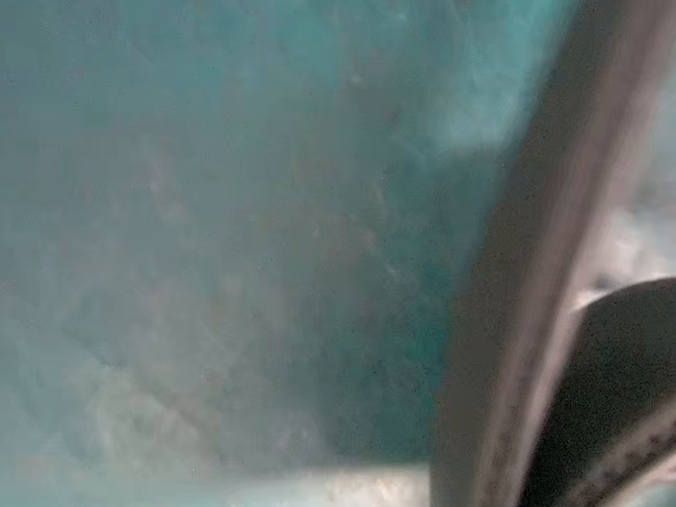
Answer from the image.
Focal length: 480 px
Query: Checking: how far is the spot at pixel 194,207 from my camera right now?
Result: approximately 11.0 centimeters
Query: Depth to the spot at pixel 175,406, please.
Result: approximately 11.9 centimeters
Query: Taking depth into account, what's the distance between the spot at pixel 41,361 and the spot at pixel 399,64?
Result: approximately 9.9 centimeters
